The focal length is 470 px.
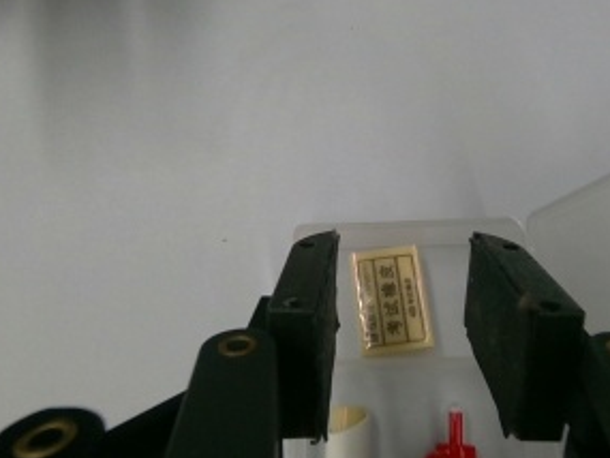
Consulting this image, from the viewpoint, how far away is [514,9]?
0.619 feet

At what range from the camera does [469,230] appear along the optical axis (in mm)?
158

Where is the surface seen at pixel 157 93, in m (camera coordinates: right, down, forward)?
(-0.059, -0.056, 0.198)

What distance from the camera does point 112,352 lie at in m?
0.162

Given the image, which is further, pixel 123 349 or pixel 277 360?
pixel 123 349

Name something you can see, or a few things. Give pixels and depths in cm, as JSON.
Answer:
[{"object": "small eraser", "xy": [392, 300], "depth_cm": 13.9}, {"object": "white tube", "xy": [349, 450], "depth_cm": 12.9}]

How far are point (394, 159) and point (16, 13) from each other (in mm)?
185

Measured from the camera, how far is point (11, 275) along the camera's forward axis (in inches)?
7.03

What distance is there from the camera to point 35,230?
184 millimetres

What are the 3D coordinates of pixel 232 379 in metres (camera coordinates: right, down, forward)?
(-0.009, 0.020, 0.063)

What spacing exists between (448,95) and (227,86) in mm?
89

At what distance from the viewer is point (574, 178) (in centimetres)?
15.9

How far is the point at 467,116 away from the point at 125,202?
0.438 ft

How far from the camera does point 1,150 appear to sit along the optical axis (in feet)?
0.653

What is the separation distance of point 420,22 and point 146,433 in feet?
0.609

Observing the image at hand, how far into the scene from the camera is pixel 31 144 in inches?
7.80

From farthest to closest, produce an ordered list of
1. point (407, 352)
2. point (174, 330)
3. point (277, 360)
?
point (174, 330), point (407, 352), point (277, 360)

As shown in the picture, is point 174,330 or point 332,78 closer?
point 174,330
